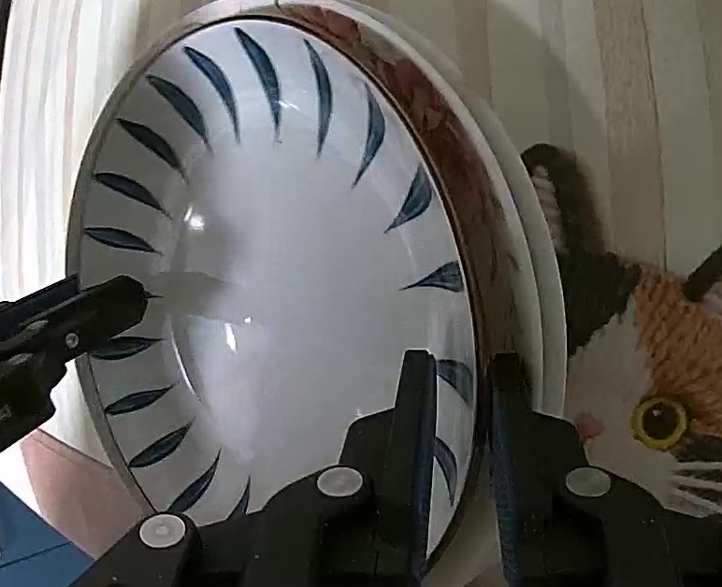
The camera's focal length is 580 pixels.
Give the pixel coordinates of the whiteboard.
Not found.

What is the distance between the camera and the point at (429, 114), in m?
About 0.125 meters.

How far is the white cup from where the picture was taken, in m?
Can't see any white cup.

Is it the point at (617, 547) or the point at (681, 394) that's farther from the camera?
The point at (681, 394).

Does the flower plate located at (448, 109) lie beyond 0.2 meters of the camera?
No.

